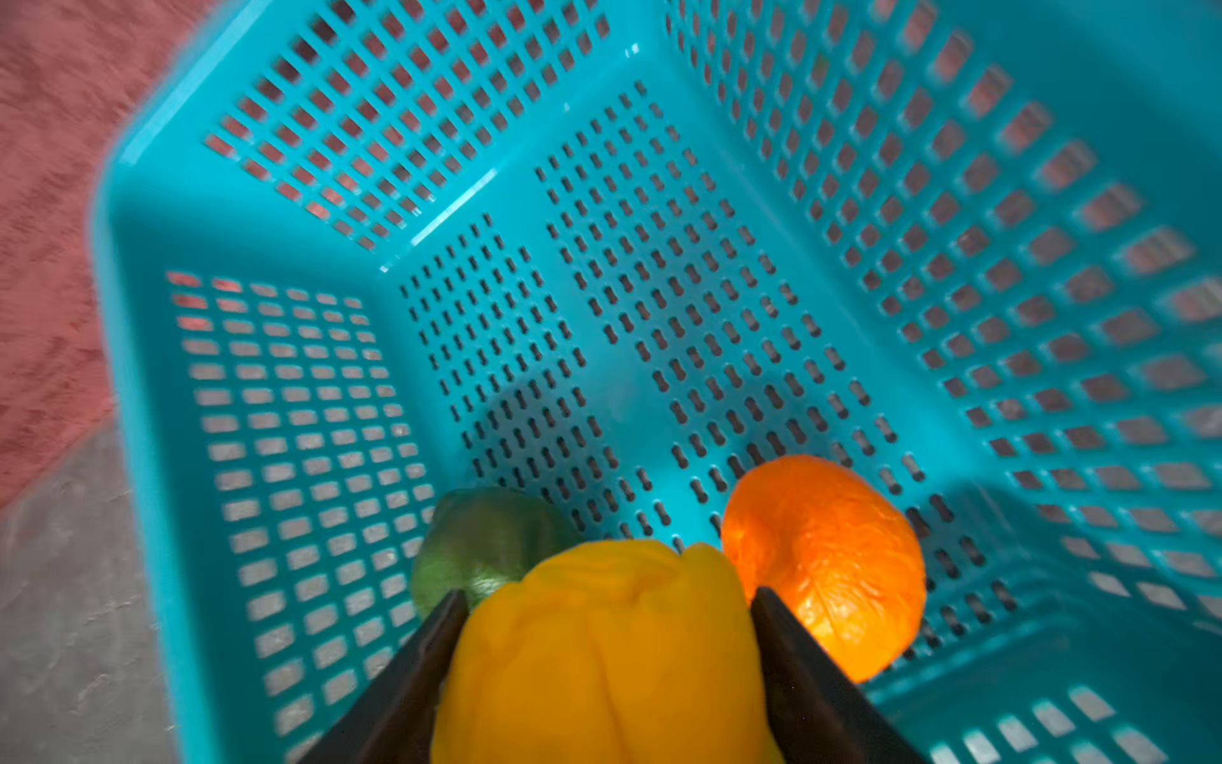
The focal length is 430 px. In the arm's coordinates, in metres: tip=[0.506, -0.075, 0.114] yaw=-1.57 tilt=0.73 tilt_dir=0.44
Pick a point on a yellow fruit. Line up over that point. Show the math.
Yellow fruit: at (595, 682)
Going straight down, the gripper lands at: (599, 615)
Gap right in the image ≈ 0.009 m
Gap up in the image ≈ 0.000 m
Image right, in the arm's axes = (cos(yaw), sin(yaw)) = (cos(-1.57), sin(-1.57)) = (0.001, -1.000)
Image up, in the arm's axes = (-sin(yaw), cos(yaw)) = (1.000, 0.001)
Move = gap right × image right + gap up × image up = 0.009 × (0.001, -1.000) + 0.000 × (1.000, 0.001) = (0.000, -0.009) m
New position = tip + move = (0.506, -0.075) + (0.000, -0.009) = (0.506, -0.084) m
Length of the move = √(0.000² + (-0.009)²) = 0.009 m
Already lined up (within 0.02 m)? 0.009 < 0.02, so yes
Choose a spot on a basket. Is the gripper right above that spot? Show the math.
Basket: at (298, 410)
Going straight down, the gripper lands at: (599, 615)
Gap right in the image ≈ -0.144 m
Gap up in the image ≈ 0.051 m
Image right, in the arm's axes = (cos(yaw), sin(yaw)) = (cos(-1.57), sin(-1.57)) = (0.001, -1.000)
Image up, in the arm's axes = (-sin(yaw), cos(yaw)) = (1.000, 0.001)
Move = gap right × image right + gap up × image up = -0.144 × (0.001, -1.000) + 0.051 × (1.000, 0.001) = (0.051, 0.144) m
New position = tip + move = (0.506, -0.075) + (0.051, 0.144) = (0.557, 0.069) m
Length of the move = √(0.051² + 0.144²) = 0.153 m
Lined up (within 0.02 m)? 0.153 ≥ 0.02, so no
